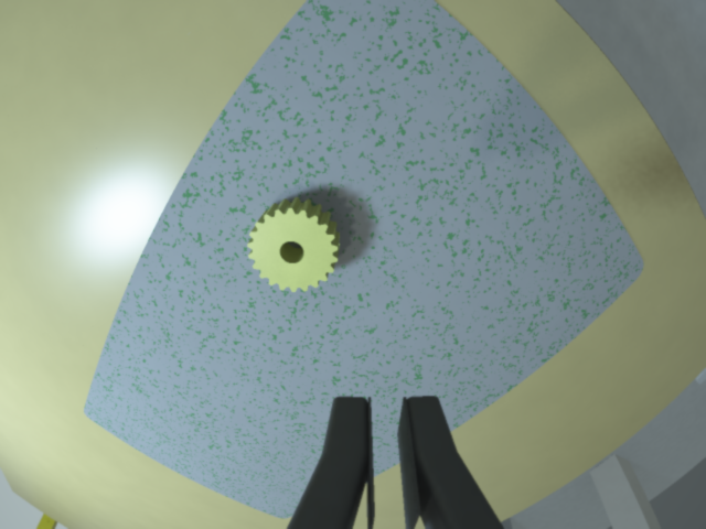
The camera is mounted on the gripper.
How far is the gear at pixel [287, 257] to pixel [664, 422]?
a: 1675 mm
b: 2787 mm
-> b
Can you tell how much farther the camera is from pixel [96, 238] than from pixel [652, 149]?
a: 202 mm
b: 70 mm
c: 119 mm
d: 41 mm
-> d
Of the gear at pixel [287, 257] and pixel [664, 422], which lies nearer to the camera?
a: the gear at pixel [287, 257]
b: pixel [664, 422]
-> a
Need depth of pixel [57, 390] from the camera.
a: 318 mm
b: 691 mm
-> a
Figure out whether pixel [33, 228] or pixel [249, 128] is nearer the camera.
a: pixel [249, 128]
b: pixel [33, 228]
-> a
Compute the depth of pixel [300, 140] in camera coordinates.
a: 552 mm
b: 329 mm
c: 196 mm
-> c
